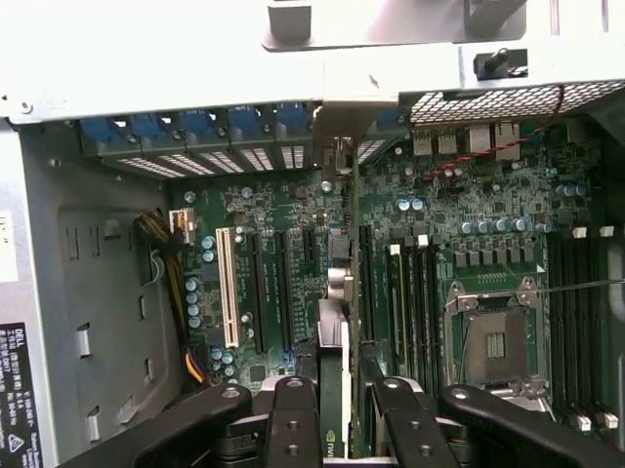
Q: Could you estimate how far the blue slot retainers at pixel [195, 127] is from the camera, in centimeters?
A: 16.3 cm
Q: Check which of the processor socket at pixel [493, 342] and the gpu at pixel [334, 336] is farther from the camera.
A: the processor socket
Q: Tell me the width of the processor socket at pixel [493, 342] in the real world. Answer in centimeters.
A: 7.7 cm
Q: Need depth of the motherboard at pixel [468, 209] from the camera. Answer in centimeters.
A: 28.7 cm
